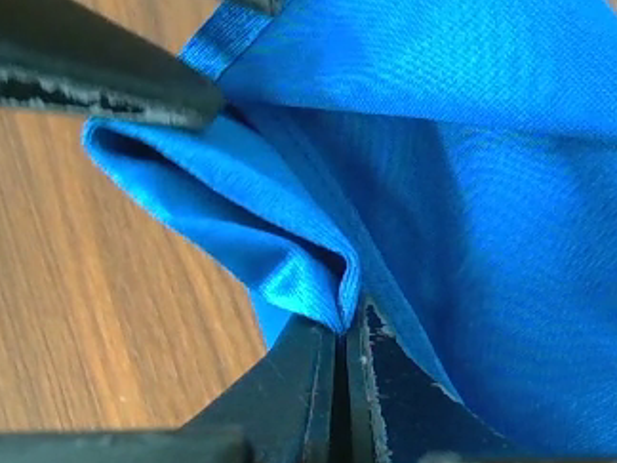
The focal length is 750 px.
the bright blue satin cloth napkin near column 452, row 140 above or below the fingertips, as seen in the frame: Above.
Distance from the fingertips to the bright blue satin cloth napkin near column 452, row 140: 40 millimeters.
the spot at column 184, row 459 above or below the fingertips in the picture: Below.
